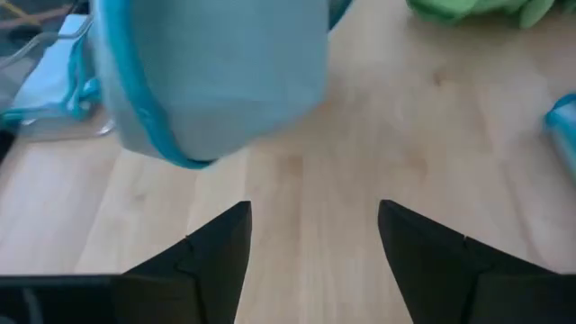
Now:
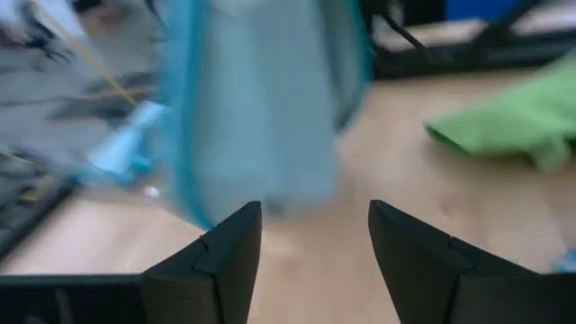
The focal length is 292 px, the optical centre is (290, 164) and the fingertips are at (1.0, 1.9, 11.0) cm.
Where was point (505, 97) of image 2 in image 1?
out of view
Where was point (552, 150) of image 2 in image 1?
[537, 3]
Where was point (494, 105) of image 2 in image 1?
out of view
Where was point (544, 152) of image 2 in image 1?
[529, 6]
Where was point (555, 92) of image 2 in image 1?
out of view
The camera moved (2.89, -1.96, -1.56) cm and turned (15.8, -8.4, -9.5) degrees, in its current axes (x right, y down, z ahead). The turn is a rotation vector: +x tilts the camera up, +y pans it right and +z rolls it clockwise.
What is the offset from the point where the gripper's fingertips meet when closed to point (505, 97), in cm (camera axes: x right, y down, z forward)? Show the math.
In image 1: out of view, so can't triangulate
Depth by eye ≈ 26.0 cm
Right of the camera ≈ 19.4 cm
Down from the camera ≈ -6.0 cm
Offset = (right, down, depth) − fingertips = (19.4, -6.0, 26.0) − (1.0, 1.9, 11.0) = (18.4, -7.9, 15.0) cm
If I closed now, would that point be between the fingertips? no
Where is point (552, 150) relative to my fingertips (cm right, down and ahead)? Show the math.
In image 1: (537, 3)
Lens distortion: small
Corrected for the turn = (537, 3) rotated by (-15.8, 8.4, 9.5) degrees = (611, 127)
Parallax in x = 611 − 552 = 59 px
Pixels from centre = 611 − 290 = 321 px
Depth = (focal length × move right − pixels from centre × move ahead) / parallax = (292 × 2.89 − 321 × (-1.56)) / 59 = (843.88 − (-500.76)) / 59 = 1344.64 / 59 = 22.8 cm
Right of the camera ≈ 20.7 cm
Down from the camera ≈ -1.1 cm
Offset = (right, down, depth) − fingertips = (20.7, -1.1, 22.8) − (1.0, 1.9, 11.0) = (19.7, -3.0, 11.8) cm
If I closed now, would that point be between the fingertips? no
